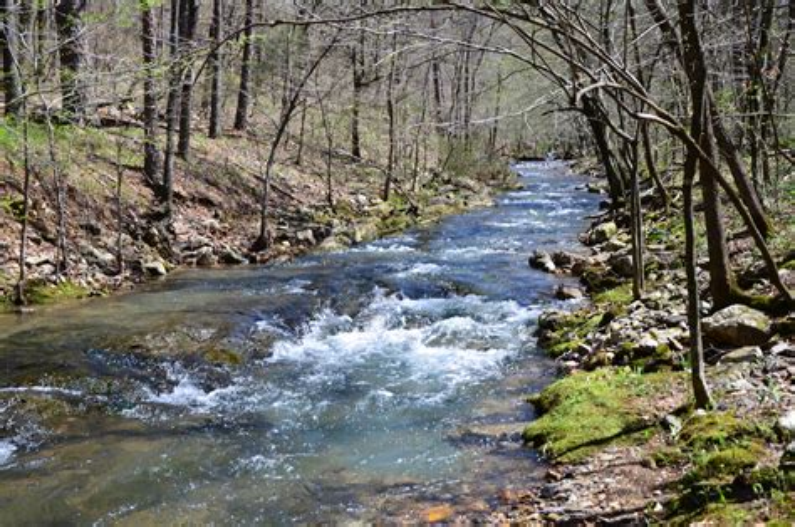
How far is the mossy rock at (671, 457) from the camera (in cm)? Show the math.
Edge pixels: (651, 457), (687, 456)
Real size ≈ 28.5 cm
Apparent size = √((687 - 651)² + (457 - 456)²) = 36 px
Focal length ≈ 720 px
Distance = focal length × real size / apparent size = 720 × 28.5 / 36 = 570.0 cm
